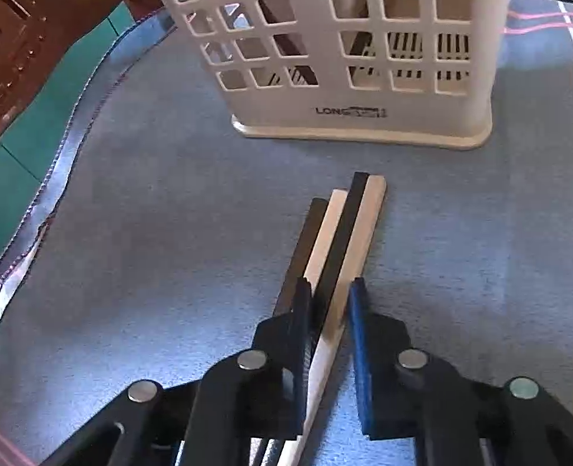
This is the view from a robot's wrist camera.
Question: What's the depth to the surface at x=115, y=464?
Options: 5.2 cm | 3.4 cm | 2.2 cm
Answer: 5.2 cm

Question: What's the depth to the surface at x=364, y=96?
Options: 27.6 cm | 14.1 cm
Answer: 14.1 cm

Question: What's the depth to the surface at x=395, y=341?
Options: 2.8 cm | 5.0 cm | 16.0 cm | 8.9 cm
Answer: 8.9 cm

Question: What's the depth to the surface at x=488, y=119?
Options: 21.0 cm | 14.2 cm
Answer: 14.2 cm

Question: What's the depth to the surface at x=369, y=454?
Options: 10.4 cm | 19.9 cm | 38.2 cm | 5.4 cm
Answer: 10.4 cm

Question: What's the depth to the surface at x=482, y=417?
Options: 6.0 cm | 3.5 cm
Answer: 6.0 cm

